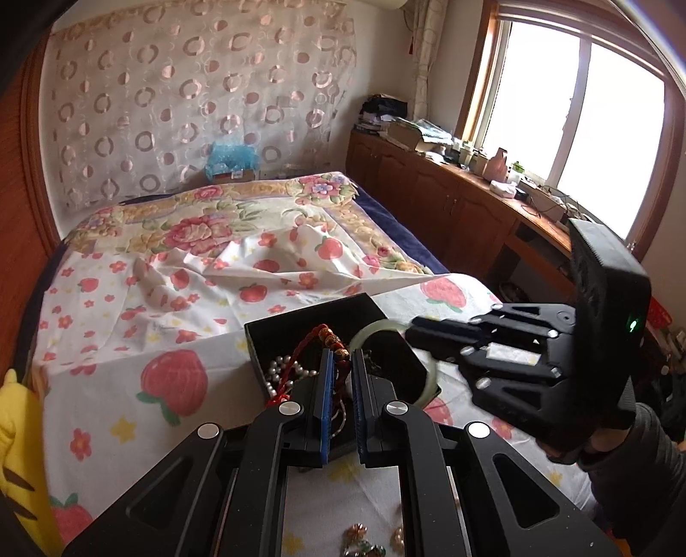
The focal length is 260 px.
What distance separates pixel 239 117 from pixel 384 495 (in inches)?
79.69

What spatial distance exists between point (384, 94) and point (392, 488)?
2278 millimetres

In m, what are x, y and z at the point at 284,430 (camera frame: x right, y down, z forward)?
(-0.018, 0.043, 0.071)

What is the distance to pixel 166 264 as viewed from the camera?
2.234 ft

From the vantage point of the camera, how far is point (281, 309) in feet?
2.044

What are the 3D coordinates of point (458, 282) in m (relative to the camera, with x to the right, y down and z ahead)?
(0.194, -0.015, 0.414)

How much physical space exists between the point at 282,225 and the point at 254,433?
3.162ft

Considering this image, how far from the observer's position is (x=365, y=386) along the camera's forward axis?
0.090 meters

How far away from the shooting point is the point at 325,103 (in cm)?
159.8

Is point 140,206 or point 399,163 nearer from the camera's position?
point 140,206

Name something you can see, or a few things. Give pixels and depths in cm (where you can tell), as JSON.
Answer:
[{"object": "cluttered wooden cabinet", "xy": [463, 193], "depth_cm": 125.0}, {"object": "bangle", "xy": [377, 328]}, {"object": "yellow plush toy", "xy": [17, 433]}]

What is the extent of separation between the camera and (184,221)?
35.28 inches

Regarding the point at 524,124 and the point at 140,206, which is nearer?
the point at 140,206

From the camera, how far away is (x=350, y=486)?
17.5 cm

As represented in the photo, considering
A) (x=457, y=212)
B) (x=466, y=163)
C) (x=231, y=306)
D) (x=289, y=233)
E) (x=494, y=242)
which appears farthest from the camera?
(x=466, y=163)

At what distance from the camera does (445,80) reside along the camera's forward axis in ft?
4.567

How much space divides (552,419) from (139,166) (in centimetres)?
208.5

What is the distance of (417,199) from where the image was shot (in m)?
1.548
